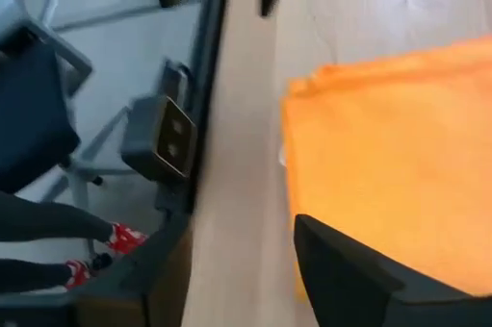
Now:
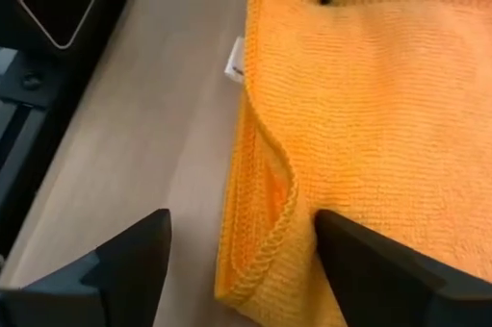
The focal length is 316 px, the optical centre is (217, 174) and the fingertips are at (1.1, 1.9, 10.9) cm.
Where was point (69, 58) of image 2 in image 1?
[185, 177]
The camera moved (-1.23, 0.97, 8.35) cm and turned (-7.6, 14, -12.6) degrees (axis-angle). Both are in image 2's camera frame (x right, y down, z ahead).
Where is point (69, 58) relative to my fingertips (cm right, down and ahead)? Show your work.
Match in image 1: (185, 177)
Lens distortion: small
Without the rotation = (185, 177) rotated by (7.6, -14, 12.6) degrees = (108, 118)
Shift in y = 118 - 58 = 60 px
Pixels from centre = 118 - 174 = -56 px
Depth = (focal length * move down - pixels from centre * move ahead) / shift = (316 * 0.97 - (-56) * 8.35) / 60 = (306.52 - (-467.6)) / 60 = 774.12 / 60 = 12.9 cm
Right of the camera = (x - centre x) * depth / focal length = (69 - 217) * 12.9 / 316 = -6.0 cm
Down from the camera = (y - centre y) * depth / focal length = (58 - 174) * 12.9 / 316 = -4.7 cm
Offset = (right, down, depth) - fingertips = (-6.0, -4.7, 12.9) - (1.1, 1.9, 10.9) = (-7.1, -6.6, 2.0) cm
Between the fingers? no
